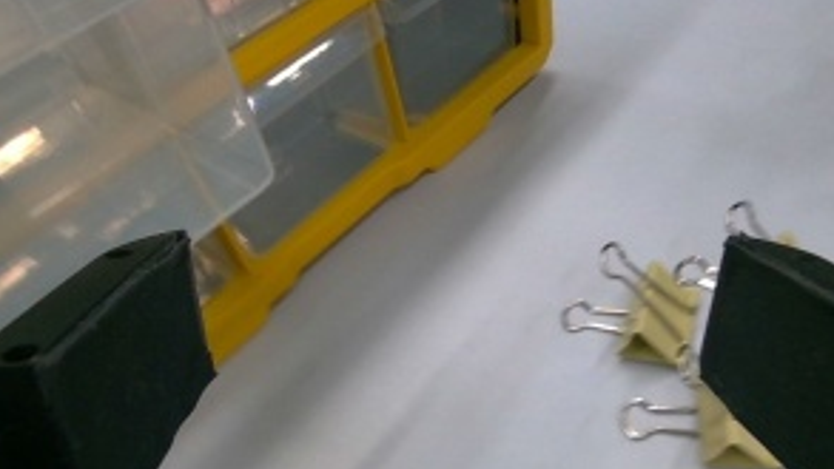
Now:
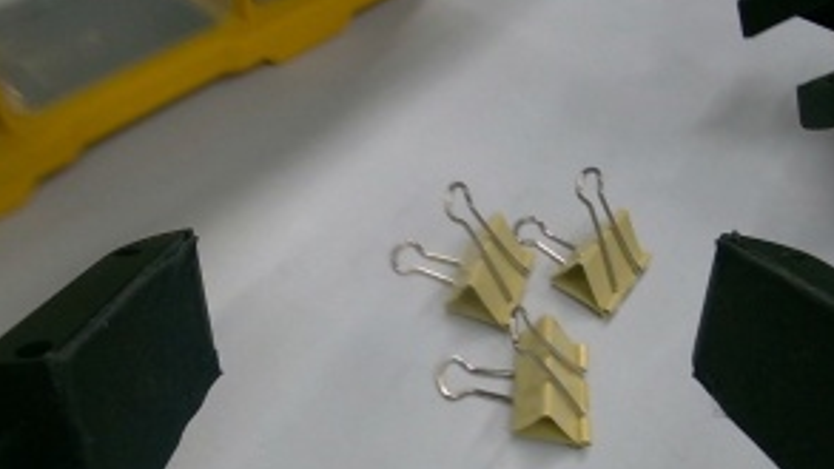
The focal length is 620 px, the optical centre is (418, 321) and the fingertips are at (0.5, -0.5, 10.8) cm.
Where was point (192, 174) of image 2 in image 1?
[382, 278]
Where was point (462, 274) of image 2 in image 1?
[630, 323]
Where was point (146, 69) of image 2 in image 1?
[337, 201]
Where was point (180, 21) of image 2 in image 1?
[358, 157]
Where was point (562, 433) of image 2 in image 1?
[752, 460]
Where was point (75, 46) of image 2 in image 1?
[284, 197]
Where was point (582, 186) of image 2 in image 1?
[733, 220]
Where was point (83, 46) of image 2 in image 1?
[290, 196]
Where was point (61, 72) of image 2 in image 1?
[277, 220]
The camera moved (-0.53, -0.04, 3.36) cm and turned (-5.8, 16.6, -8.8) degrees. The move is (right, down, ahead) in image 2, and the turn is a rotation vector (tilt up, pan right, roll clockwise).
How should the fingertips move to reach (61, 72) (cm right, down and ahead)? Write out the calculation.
In image 1: (277, 220)
Lens distortion: small, but the point shifts too little to triangulate reliably
Estimated depth ~ 24.0 cm
Right of the camera ~ -14.0 cm
Down from the camera ~ -9.8 cm
Offset = (right, down, depth) - fingertips = (-14.0, -9.8, 24.0) - (0.5, -0.5, 10.8) = (-14.5, -9.3, 13.2) cm
If I closed now, would that point be between the fingertips? no
